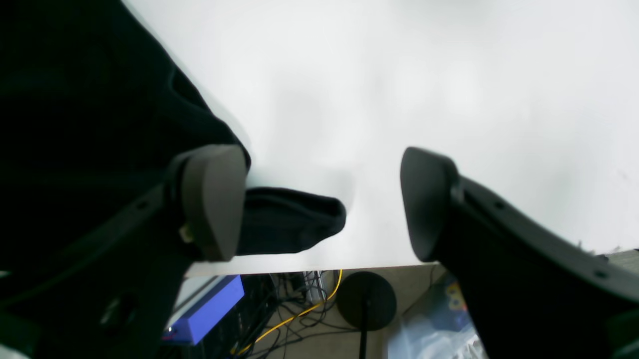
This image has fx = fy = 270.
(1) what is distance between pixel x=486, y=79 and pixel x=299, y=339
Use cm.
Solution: about 116.9 centimetres
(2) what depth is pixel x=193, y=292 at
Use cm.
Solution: about 41.2 centimetres
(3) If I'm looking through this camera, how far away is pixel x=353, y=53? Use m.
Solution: about 0.222 metres
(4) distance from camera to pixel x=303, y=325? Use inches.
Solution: about 42.7 inches
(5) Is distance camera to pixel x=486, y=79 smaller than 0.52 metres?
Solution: yes
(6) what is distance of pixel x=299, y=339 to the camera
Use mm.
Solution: about 1109 millimetres
